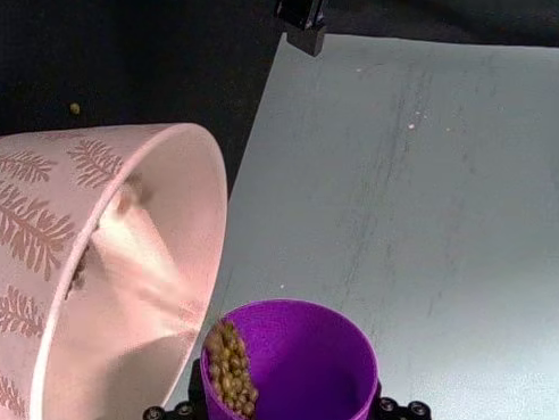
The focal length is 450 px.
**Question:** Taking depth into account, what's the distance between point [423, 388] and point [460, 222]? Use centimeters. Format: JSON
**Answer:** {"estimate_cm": 26.8}

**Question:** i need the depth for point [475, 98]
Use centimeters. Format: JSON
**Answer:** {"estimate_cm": 78.8}

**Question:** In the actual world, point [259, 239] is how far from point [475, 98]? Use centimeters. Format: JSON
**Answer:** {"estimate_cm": 44.3}

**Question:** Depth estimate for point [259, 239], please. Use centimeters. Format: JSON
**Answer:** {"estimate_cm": 77.8}

